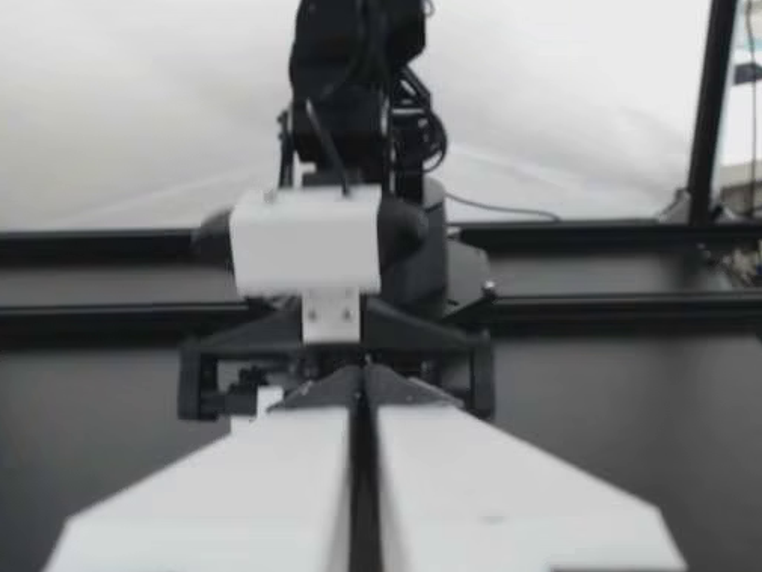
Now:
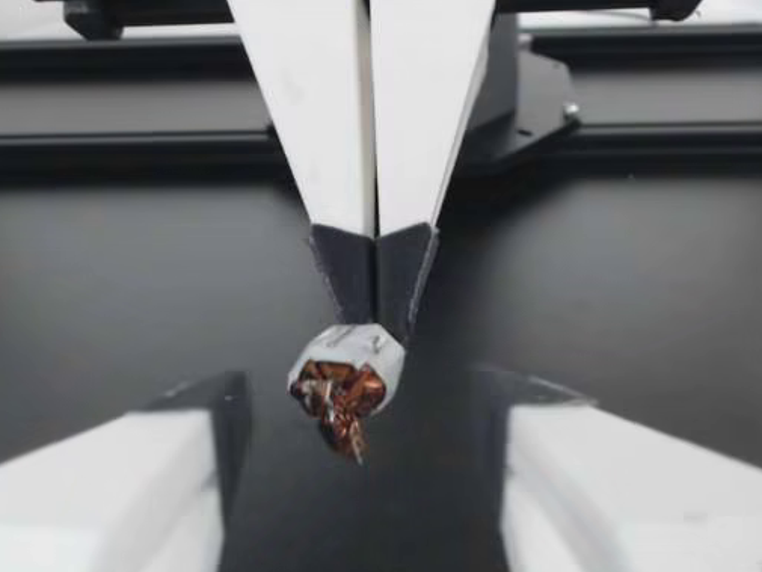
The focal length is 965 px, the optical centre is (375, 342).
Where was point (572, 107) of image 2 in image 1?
[489, 284]
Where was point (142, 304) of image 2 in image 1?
[154, 434]
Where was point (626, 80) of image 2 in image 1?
[536, 263]
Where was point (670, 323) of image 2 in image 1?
[562, 443]
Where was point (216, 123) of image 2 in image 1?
[207, 297]
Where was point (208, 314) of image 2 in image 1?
[207, 441]
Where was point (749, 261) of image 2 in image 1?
[624, 398]
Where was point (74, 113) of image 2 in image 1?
[90, 290]
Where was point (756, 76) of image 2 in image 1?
[638, 259]
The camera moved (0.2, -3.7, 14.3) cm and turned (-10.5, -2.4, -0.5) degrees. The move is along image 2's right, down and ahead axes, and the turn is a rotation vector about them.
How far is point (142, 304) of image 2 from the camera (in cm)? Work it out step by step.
Match in image 1: (154, 434)
Lens distortion: small
Without the rotation = (154, 434) rotated by (10.5, 2.4, 0.5) degrees = (196, 255)
Shift in x = 196 - 142 = 54 px
Pixels from centre = 196 - 375 = -179 px
Depth = (focal length * move right - pixels from centre * move ahead) / shift = (965 * 0.2 - (-179) * 14.3) / 54 = (193 - (-2559.7)) / 54 = 2752.7 / 54 = 51.0 cm
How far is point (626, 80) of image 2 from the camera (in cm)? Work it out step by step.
Match in image 1: (536, 263)
Lens distortion: small
Without the rotation = (536, 263) rotated by (10.5, 2.4, 0.5) degrees = (585, 80)
Shift in x = 585 - 626 = -41 px
Pixels from centre = 585 - 375 = 210 px
Depth = (focal length * move right - pixels from centre * move ahead) / shift = (965 * 0.2 - 210 * 14.3) / (-41) = (193 - 3003) / (-41) = -2810 / (-41) = 68.5 cm
